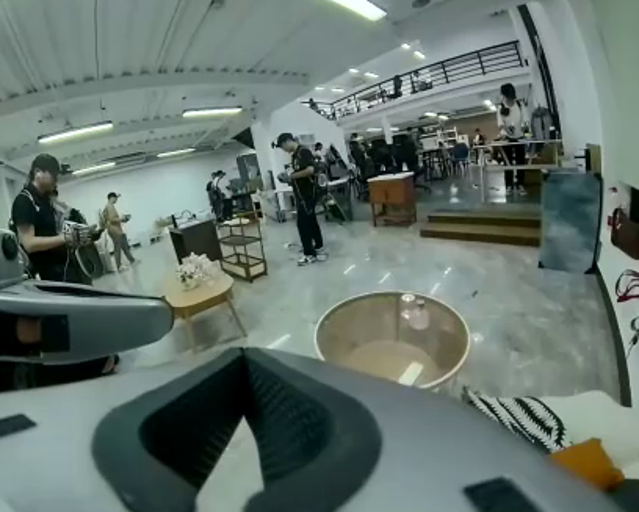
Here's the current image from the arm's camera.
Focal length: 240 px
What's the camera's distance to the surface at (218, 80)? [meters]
2.61
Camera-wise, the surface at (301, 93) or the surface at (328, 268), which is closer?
surface at (328, 268)
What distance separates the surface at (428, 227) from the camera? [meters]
3.11
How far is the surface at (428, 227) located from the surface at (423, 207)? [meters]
0.59
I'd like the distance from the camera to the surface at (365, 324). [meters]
1.23
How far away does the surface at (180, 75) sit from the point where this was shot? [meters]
2.21
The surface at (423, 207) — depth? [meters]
3.56
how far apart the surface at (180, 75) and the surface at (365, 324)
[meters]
3.49
